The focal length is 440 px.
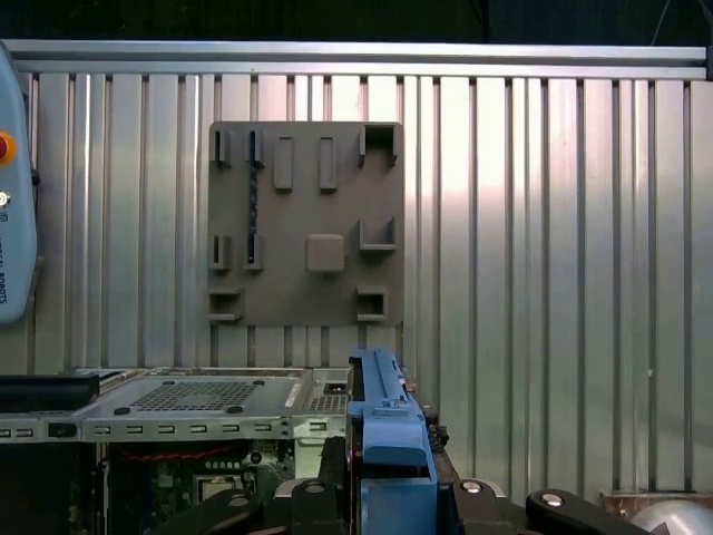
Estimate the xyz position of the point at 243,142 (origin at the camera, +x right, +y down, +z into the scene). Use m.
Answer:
(-0.119, -0.137, 0.463)

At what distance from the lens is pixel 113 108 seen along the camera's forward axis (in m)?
0.47

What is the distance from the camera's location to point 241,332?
0.47m

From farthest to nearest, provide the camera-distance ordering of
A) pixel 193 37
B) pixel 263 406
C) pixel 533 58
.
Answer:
pixel 193 37, pixel 533 58, pixel 263 406

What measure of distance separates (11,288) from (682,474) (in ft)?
2.39

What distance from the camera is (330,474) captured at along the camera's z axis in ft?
0.40

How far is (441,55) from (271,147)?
211 mm

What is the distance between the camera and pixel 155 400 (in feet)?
1.12

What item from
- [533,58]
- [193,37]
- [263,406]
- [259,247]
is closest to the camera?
[263,406]

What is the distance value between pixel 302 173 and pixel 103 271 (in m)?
0.24

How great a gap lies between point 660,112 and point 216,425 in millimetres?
546

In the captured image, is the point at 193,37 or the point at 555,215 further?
the point at 193,37

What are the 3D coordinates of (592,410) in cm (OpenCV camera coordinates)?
(25.6, 15.0, 47.5)

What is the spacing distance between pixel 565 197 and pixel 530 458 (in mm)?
286

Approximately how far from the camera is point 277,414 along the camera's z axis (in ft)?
1.01

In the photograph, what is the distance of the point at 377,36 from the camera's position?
128.8 centimetres

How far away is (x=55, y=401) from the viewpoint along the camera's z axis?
322mm

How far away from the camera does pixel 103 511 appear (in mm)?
383

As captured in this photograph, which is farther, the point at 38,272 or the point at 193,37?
the point at 193,37

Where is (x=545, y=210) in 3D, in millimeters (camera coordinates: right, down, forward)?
(205, -68, 477)

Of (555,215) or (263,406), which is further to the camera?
(555,215)

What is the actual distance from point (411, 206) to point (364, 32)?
1.03 m

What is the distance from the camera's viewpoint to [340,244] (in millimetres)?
330
